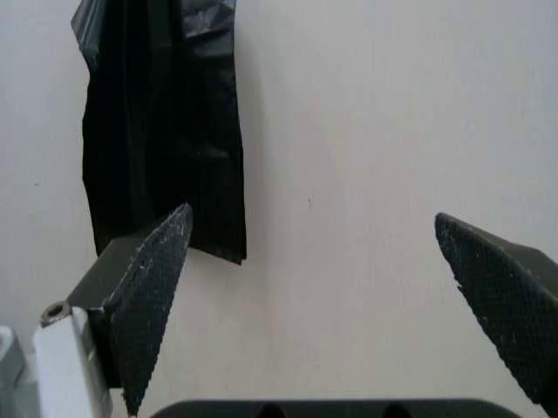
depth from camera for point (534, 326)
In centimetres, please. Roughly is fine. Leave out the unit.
8
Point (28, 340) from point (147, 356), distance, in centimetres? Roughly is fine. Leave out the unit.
71
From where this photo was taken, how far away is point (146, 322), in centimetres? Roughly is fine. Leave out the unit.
8
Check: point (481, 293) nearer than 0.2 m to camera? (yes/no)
yes
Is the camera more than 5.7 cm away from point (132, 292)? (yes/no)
yes
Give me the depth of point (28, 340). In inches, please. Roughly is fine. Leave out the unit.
23
